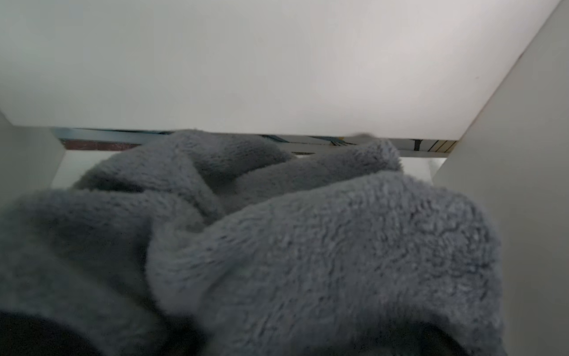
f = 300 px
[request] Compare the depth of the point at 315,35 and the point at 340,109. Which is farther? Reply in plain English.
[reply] Of the point at 315,35 and the point at 340,109, the camera is farther from the point at 340,109.
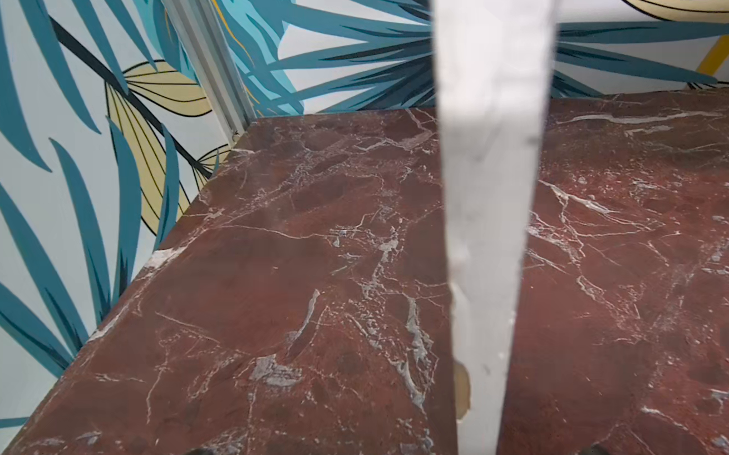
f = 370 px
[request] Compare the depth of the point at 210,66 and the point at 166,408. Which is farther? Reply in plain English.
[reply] Of the point at 210,66 and the point at 166,408, the camera is farther from the point at 210,66.
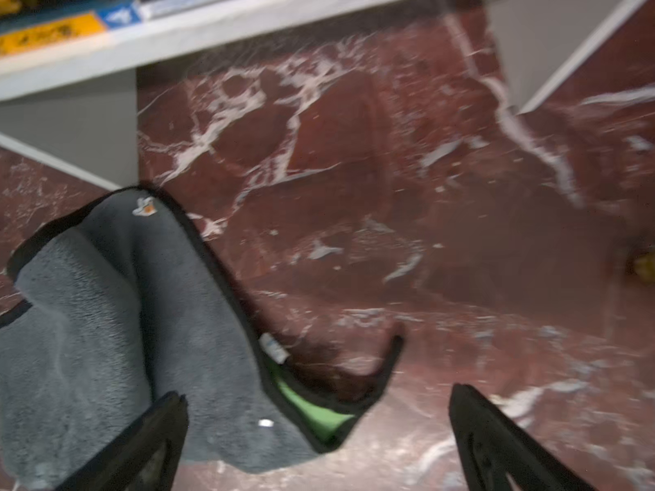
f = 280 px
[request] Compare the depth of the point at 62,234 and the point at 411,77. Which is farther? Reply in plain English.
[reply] Of the point at 62,234 and the point at 411,77, the camera is farther from the point at 411,77.
